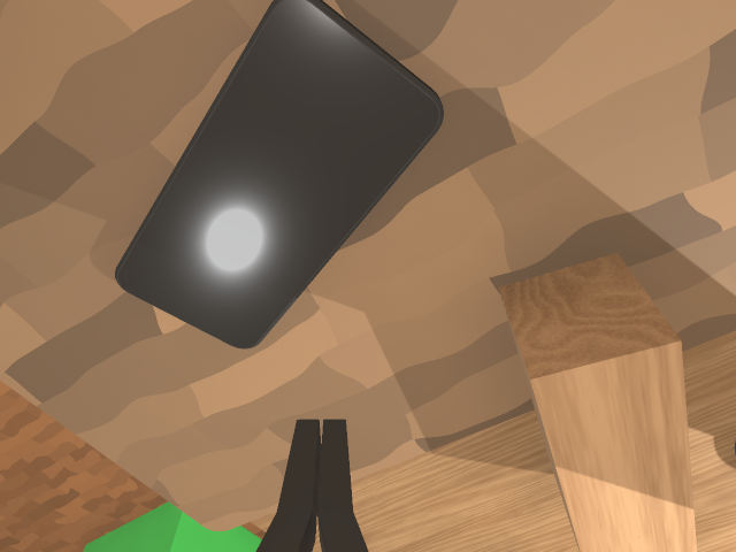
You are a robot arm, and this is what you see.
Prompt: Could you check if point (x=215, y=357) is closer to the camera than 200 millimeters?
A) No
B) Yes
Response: A)

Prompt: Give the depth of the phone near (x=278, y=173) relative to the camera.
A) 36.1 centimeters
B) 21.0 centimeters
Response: B)

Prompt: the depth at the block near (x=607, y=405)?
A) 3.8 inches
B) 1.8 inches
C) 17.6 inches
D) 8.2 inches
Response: D)

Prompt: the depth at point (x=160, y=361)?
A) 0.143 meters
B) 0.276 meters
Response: B)

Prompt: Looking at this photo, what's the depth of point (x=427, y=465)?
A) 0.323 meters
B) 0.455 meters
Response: A)

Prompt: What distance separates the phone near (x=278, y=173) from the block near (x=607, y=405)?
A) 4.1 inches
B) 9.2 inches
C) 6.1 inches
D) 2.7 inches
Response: C)

